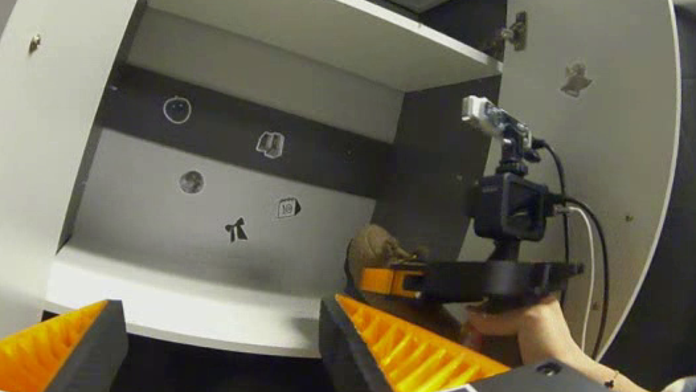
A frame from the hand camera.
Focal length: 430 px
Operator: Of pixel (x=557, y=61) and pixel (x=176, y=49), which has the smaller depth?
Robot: pixel (x=557, y=61)
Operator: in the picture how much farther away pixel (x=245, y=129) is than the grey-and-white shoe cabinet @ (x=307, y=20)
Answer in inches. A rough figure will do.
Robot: 6 inches
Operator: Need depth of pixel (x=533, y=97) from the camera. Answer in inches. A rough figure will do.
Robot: 19 inches
